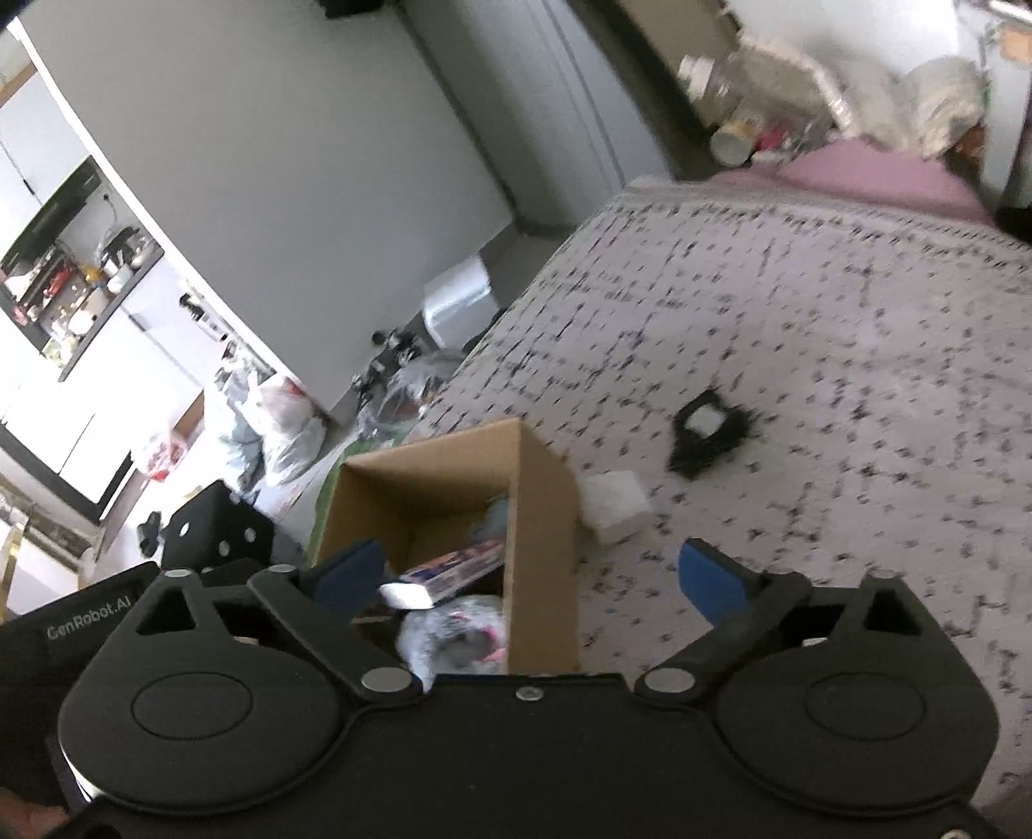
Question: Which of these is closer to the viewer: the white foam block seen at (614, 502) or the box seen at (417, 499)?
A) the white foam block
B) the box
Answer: A

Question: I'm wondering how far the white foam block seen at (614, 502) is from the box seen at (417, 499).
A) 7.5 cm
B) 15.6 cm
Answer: B

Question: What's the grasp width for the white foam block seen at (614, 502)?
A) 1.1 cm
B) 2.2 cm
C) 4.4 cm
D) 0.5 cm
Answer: C

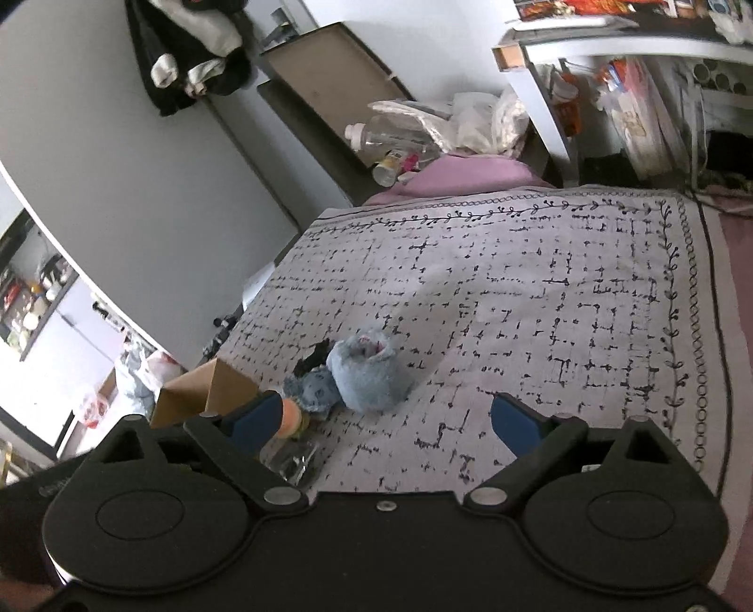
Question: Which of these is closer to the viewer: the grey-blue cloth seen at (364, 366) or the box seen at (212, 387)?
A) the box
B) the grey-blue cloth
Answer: B

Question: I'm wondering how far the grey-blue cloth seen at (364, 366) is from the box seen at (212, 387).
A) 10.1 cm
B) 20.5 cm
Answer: B

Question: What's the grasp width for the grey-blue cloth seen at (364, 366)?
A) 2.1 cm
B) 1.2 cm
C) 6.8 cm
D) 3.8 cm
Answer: C

